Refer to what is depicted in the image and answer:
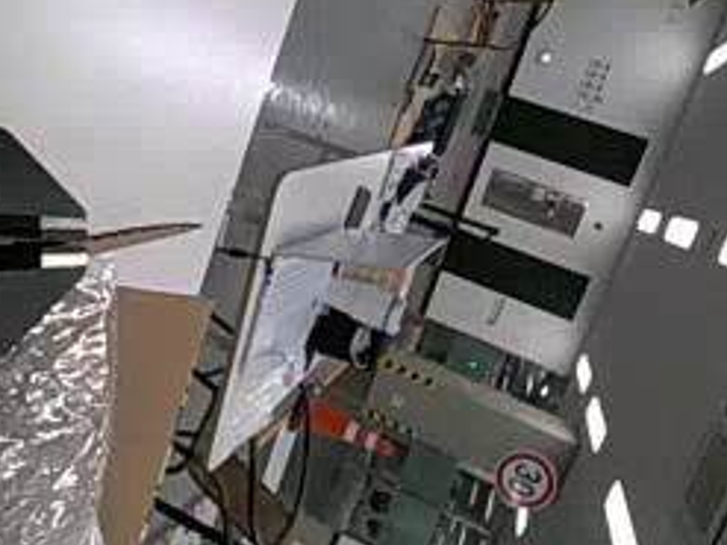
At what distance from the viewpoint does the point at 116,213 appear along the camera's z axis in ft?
1.50

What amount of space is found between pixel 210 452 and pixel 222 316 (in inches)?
62.21

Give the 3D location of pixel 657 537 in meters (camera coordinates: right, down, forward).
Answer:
(1.991, 1.796, 4.448)

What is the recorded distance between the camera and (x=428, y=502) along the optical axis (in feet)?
37.28

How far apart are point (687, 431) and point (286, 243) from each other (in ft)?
14.69

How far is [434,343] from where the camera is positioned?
34.294 feet

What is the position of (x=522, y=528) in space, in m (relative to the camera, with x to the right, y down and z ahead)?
(2.213, 3.581, 9.138)

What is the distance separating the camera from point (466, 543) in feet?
36.88

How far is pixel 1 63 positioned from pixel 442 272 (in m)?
10.06

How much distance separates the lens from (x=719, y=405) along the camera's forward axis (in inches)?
169.72

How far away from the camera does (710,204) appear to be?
6.30 metres

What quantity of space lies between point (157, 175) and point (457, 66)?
16.586 feet

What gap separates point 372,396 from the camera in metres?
8.22

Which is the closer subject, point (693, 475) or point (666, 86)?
point (693, 475)

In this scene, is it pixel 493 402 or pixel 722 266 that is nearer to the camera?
pixel 722 266

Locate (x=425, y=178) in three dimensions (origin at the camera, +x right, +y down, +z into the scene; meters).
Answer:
(0.179, -0.278, 1.866)

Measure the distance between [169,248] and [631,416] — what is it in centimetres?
636.6

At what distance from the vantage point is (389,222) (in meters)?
1.80

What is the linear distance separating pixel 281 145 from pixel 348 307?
1483 millimetres

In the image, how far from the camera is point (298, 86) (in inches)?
107.76

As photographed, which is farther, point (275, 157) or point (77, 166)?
point (275, 157)

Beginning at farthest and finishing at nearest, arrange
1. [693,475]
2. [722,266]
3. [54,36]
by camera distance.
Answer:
[722,266], [693,475], [54,36]

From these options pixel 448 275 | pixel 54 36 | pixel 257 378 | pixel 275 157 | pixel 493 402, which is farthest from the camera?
pixel 448 275
